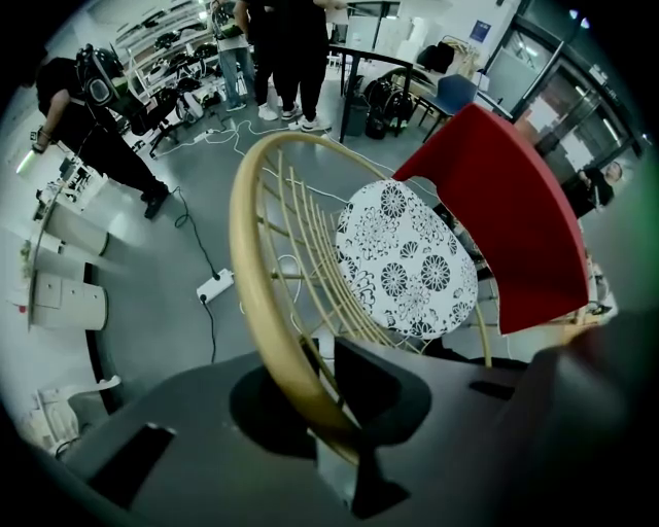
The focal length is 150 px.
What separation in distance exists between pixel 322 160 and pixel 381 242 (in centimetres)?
103.0

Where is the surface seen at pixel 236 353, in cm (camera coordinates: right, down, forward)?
(-45.1, 44.7, 64.1)

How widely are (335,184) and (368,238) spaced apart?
79.5cm

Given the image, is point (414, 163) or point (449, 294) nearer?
point (449, 294)

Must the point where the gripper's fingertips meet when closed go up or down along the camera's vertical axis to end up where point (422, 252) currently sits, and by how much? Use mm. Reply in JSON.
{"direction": "up", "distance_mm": 81}

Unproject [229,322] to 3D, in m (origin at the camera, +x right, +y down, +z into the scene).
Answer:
(-0.498, 0.300, 0.682)

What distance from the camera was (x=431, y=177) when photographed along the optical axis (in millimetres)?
518

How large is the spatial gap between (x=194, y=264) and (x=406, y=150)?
6.288 ft

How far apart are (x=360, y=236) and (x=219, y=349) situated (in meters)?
0.853

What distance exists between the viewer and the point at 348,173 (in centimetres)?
102.0

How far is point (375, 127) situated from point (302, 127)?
0.706 meters

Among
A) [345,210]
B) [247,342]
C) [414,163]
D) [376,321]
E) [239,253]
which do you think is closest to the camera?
[239,253]

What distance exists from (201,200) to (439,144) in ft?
4.512

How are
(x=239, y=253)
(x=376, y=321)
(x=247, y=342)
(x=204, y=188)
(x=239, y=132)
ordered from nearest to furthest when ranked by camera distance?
(x=239, y=253) → (x=376, y=321) → (x=247, y=342) → (x=204, y=188) → (x=239, y=132)

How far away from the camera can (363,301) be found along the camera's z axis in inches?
11.30

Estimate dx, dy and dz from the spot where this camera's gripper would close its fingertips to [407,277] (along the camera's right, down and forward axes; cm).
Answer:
(17.6, -2.1, 22.4)

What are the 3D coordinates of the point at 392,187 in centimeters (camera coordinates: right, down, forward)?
(17.4, -20.2, 37.0)

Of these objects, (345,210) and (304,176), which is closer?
(345,210)

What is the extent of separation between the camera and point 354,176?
1014mm

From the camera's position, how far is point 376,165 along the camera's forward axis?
105.2cm

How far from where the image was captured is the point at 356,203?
338 millimetres

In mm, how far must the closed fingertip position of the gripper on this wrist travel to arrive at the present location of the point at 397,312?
234

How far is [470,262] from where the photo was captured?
348mm

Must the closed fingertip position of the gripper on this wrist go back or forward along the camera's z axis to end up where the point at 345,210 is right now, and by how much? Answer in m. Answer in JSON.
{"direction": "forward", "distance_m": 0.219}

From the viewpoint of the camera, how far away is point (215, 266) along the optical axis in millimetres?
757

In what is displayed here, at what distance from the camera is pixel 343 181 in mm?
991

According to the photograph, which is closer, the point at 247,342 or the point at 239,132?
the point at 247,342
